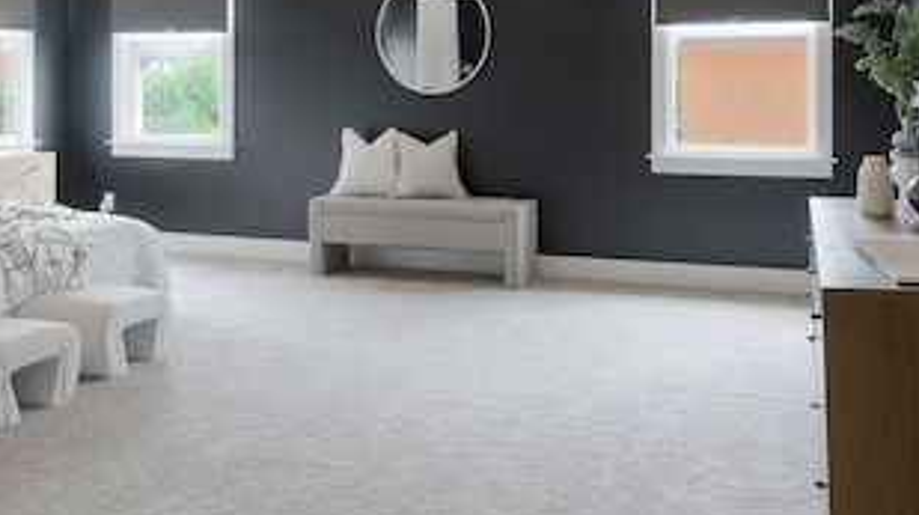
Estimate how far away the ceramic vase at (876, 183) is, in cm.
360.9
